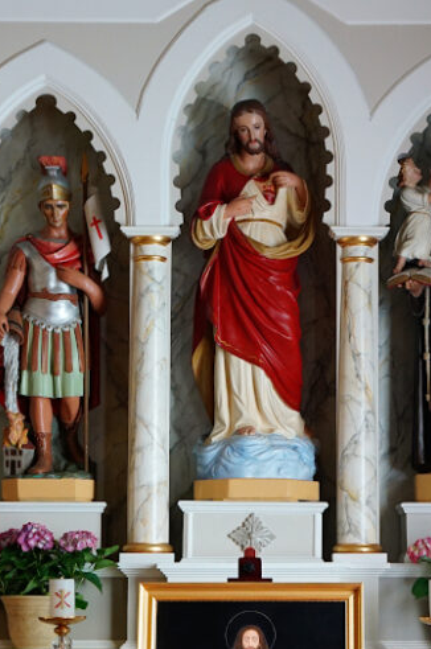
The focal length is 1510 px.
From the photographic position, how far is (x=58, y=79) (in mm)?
6774

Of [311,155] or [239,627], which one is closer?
[239,627]

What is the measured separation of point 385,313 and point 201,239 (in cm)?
95

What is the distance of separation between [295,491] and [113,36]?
2.16 m

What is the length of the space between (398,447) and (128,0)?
234 cm

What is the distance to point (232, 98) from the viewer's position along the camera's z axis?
726cm

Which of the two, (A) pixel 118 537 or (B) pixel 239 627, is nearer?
(B) pixel 239 627

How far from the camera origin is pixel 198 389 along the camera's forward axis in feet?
22.8

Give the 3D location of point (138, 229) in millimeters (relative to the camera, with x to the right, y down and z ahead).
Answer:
(-335, -411, 6634)

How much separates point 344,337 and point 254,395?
1.56 feet

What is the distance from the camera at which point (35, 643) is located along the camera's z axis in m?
6.36

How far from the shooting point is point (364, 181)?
667cm

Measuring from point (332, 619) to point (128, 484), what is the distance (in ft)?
4.72

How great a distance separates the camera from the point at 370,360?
6571mm

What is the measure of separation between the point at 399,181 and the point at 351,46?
2.06 feet

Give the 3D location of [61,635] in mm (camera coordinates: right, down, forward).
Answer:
(-617, 1242, 6010)

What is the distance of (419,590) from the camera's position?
630 cm

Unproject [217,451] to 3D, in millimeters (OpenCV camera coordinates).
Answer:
(8, 554, 6597)

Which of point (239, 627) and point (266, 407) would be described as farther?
point (266, 407)

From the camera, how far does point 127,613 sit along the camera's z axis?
653cm

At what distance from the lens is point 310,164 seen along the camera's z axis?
285 inches
